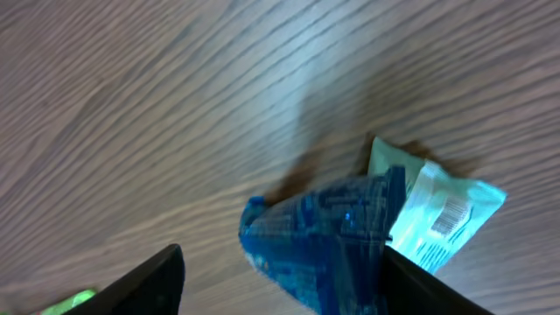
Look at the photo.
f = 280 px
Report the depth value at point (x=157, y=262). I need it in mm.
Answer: 79 millimeters
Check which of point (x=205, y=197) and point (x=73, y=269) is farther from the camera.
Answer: point (x=73, y=269)
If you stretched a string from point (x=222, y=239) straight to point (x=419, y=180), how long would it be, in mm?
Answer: 173 millimeters
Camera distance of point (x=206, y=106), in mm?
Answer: 224 millimeters
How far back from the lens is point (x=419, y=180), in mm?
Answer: 187 millimeters
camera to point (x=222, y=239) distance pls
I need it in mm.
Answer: 261 millimeters
